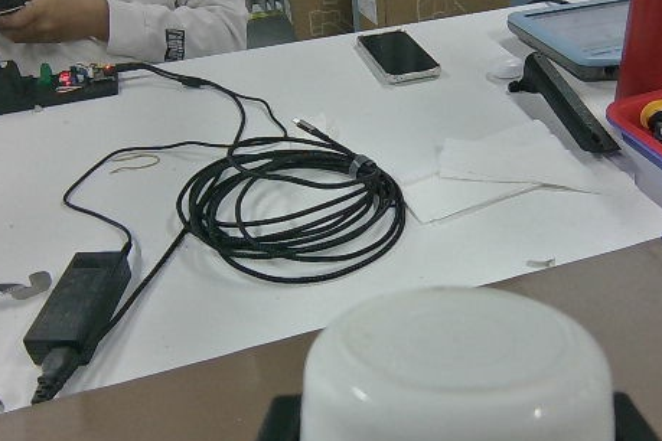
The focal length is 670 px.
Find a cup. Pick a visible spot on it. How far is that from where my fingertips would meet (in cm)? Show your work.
Where the fingertips would meet: pixel (447, 425), depth: about 16.0 cm
Cup: pixel (457, 404), depth: about 10.6 cm
Forward = object depth - fingertip depth = 10.6 - 16.0 = -5.4 cm
Right of the fingertips: about -0.2 cm
Down from the fingertips: about -2.3 cm
Straight-line distance = sqrt(forward^2 + right^2 + down^2) = sqrt((-5.4)^2 + (-0.2)^2 + (-2.3)^2) = 5.9 cm
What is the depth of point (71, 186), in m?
0.737
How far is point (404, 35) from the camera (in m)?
1.032
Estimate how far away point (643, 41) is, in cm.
77.9
